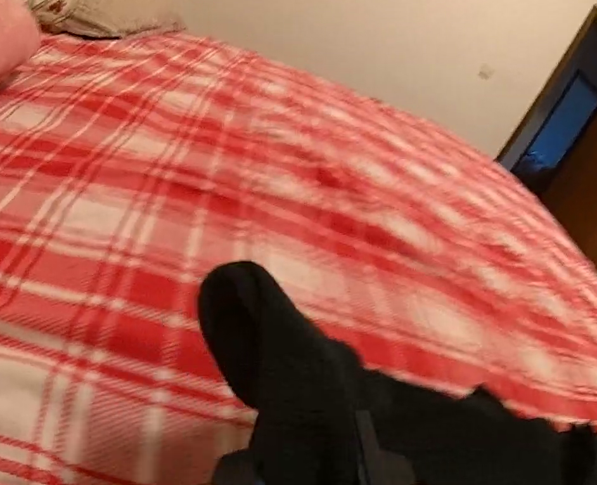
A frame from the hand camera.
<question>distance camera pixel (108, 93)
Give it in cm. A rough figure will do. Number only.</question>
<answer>47</answer>
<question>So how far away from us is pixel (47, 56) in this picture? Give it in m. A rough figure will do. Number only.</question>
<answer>0.55</answer>
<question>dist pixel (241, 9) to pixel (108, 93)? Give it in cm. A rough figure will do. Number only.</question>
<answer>173</answer>
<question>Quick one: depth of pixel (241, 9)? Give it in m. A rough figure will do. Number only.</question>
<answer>1.82</answer>
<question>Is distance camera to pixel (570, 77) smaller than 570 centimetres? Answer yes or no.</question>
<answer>Yes.</answer>
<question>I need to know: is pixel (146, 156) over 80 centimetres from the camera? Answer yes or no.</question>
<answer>No.</answer>
